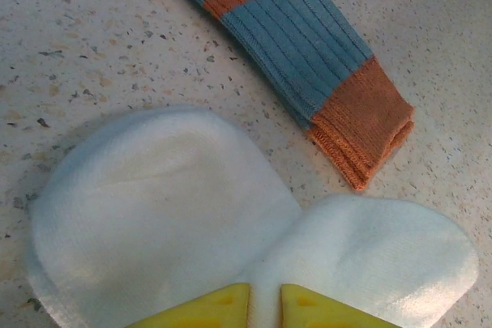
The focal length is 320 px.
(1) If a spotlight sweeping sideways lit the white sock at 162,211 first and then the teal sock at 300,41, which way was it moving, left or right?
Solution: right
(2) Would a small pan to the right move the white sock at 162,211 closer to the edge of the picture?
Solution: yes
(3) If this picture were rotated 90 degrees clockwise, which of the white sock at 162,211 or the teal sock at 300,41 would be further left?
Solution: the white sock
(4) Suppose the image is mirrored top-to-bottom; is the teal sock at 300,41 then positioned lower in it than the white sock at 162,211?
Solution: yes
